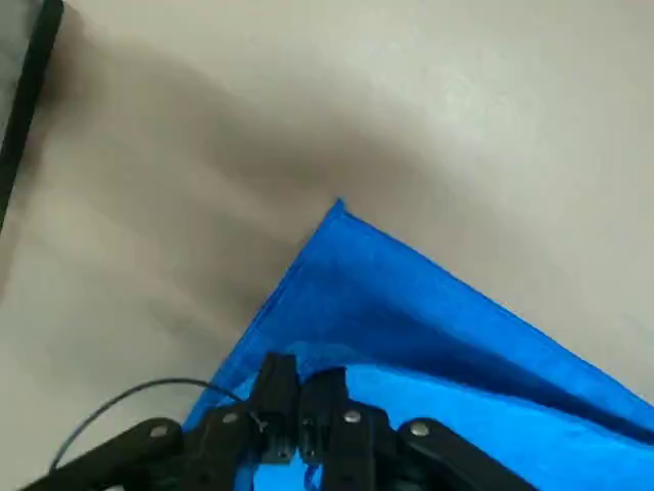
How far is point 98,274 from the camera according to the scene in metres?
0.259

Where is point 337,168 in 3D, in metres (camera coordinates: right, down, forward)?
(0.004, -0.045, 0.220)

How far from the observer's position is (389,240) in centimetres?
22.7

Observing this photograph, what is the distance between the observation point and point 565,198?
0.210 metres

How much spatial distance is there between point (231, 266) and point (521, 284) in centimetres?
17.3

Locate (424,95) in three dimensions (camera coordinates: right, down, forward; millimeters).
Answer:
(49, -79, 203)

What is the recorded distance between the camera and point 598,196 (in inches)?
8.20

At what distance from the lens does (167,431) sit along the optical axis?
0.316ft

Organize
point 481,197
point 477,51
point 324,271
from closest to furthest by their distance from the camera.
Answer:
1. point 477,51
2. point 481,197
3. point 324,271

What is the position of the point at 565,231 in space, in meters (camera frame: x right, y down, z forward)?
(0.129, -0.010, 0.216)

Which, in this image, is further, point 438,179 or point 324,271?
point 324,271

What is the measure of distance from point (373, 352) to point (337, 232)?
0.081 m

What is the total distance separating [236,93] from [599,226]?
8.26 inches

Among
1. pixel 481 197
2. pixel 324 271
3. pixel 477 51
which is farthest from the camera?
pixel 324 271

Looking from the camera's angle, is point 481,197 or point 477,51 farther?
point 481,197

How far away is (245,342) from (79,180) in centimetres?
14.4

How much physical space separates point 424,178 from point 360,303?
0.083 m

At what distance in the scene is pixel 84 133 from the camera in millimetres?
231

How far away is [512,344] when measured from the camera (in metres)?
0.237

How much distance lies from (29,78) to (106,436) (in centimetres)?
25.4

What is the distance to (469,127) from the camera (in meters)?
0.205

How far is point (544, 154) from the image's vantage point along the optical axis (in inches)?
8.07
